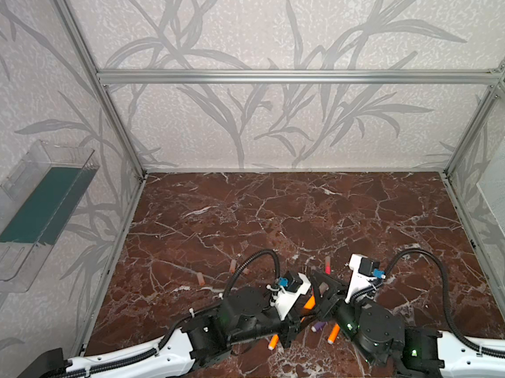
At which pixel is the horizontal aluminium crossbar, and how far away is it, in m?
(101, 76), 0.954 m
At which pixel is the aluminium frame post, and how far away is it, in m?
(63, 2), 0.800 m
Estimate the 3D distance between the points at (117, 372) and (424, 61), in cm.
105.4
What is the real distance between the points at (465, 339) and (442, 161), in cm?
88.6
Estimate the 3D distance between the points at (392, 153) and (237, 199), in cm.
60.8
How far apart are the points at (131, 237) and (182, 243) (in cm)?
17.0
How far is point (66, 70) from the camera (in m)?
0.860
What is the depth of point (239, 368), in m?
0.803
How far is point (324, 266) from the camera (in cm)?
98.1
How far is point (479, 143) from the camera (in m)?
1.116
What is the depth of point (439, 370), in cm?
51.6
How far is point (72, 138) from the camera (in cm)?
89.0
